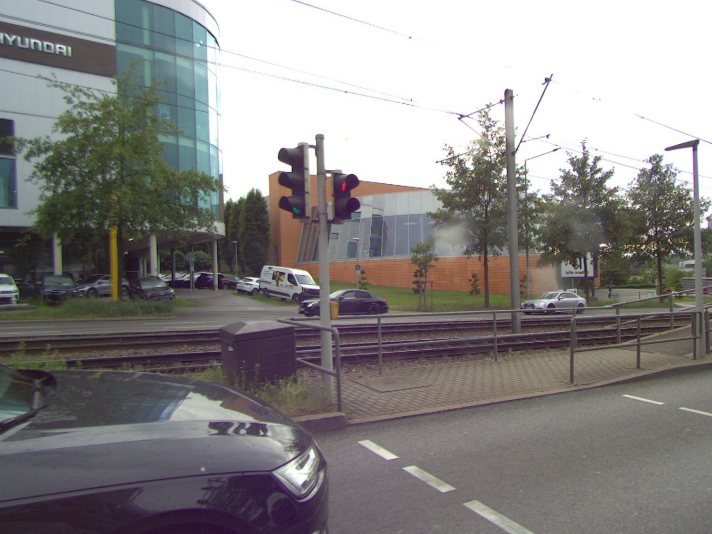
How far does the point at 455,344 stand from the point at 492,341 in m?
1.07

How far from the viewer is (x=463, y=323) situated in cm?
1527

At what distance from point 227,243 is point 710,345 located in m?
61.8

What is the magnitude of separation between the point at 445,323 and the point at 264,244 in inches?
1803

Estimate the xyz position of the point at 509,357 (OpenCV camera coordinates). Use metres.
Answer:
(2.85, 1.62, 8.70)

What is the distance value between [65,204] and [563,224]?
119 ft

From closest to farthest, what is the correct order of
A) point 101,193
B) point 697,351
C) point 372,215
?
point 697,351, point 101,193, point 372,215

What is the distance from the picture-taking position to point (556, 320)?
17.7 metres

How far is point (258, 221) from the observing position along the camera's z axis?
5876 cm

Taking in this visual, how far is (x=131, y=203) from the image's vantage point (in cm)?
2018

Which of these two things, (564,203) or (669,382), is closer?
(669,382)

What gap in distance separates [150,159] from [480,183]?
20551 millimetres

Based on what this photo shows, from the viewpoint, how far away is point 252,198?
58.8 meters

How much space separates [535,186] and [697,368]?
2717 centimetres

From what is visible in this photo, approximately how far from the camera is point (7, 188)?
28.5 m

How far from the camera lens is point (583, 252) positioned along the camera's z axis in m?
42.2

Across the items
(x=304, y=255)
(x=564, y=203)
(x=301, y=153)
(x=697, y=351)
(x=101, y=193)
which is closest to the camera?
(x=301, y=153)

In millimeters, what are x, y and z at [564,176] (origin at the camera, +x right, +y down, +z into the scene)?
(17790, -7401, 39988)

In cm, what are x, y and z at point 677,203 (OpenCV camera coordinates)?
(2987, -562, 4348)

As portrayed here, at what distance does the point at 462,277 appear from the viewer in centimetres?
4961

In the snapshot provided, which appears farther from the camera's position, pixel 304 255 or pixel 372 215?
pixel 304 255

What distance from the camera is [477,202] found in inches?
1300

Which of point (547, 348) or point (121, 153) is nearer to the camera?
point (547, 348)
